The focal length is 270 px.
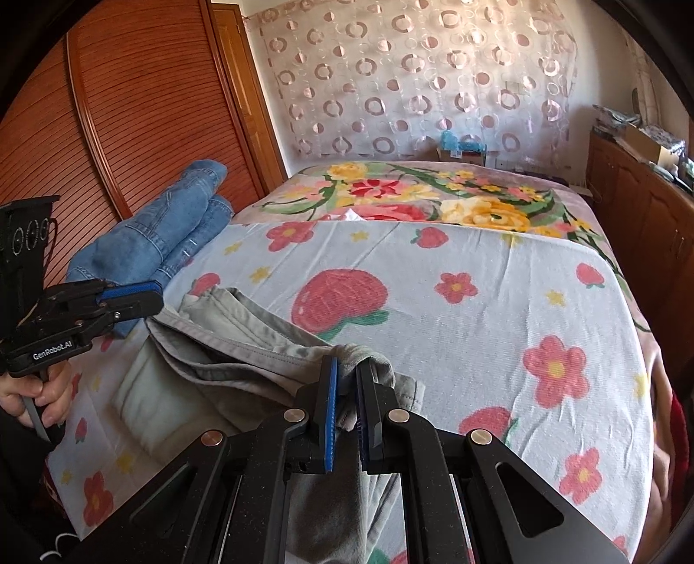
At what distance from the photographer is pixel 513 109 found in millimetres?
1131

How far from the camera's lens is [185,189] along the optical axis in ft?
0.989

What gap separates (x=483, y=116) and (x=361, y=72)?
0.847 m

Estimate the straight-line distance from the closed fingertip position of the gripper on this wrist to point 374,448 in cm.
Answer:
5.9

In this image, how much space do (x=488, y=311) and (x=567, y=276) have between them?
0.107 meters

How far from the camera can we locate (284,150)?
1976 mm

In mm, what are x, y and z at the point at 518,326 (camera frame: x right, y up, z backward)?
(138, -22, -185)

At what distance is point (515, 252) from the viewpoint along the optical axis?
238 millimetres

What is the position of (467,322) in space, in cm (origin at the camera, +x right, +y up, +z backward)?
(9.7, -1.9, -20.0)

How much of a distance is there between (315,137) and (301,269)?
6.403 feet

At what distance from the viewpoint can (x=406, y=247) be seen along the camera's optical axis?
278 mm

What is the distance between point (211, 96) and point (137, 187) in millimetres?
527

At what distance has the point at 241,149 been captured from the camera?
3.484 feet

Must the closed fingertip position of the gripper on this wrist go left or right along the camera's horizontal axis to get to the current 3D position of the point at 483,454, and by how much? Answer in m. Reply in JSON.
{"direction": "right", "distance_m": 0.038}

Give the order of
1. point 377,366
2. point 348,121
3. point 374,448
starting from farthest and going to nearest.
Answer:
point 348,121
point 377,366
point 374,448

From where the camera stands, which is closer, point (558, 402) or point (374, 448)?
point (374, 448)

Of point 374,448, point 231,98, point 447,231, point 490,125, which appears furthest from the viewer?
point 490,125

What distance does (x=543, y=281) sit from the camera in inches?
8.12

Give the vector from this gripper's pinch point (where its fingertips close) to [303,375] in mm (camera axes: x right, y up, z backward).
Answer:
(-24, -5, -13)

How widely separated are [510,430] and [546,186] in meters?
1.222

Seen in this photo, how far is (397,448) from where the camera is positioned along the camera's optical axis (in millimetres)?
71

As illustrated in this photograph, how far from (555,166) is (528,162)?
0.209 m

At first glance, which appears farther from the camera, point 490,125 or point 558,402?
point 490,125

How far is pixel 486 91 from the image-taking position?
113.9cm

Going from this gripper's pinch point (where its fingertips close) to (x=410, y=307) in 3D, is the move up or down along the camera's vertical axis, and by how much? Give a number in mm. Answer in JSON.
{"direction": "up", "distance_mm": 30}

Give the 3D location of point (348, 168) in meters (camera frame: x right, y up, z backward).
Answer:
(0.014, 0.647, -1.230)

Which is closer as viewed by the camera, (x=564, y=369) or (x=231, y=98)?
(x=564, y=369)
